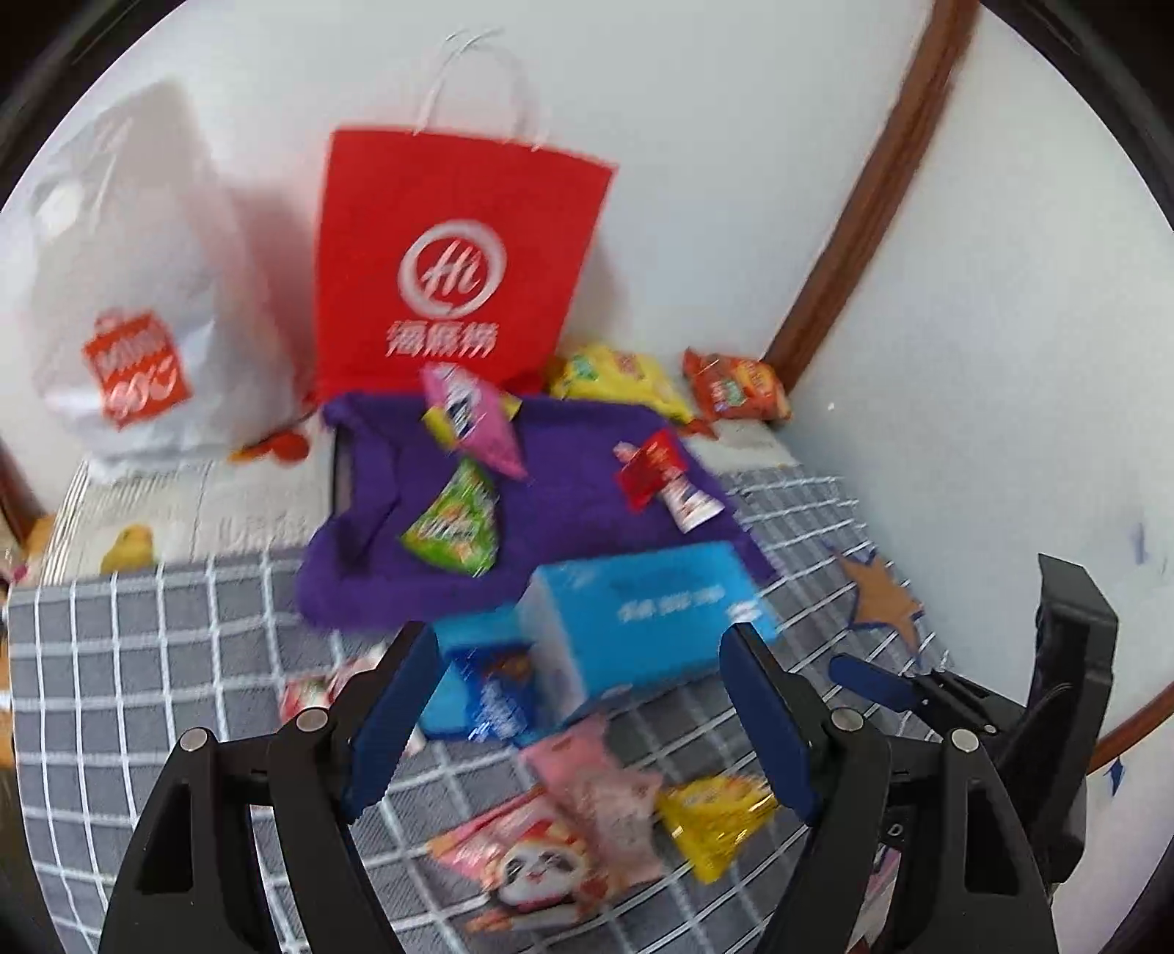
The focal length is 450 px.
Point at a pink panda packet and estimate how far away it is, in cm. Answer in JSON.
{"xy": [470, 405], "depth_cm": 34.6}
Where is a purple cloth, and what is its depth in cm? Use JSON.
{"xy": [356, 581], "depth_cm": 24.0}
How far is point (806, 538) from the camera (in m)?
0.465
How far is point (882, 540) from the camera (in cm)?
58.8
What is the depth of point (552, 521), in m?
0.367
